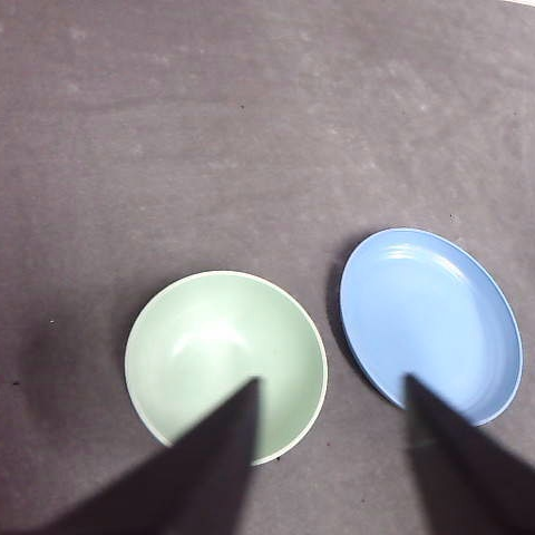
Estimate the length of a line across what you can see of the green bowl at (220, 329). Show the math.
Physical span ≈ 13.9 cm
Edge pixels: (127, 343), (326, 383)
Span in the image = √((326 - 127)² + (383 - 343)²) = 203 px
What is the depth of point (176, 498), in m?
0.07
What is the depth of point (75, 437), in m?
0.33
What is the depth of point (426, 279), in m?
0.52
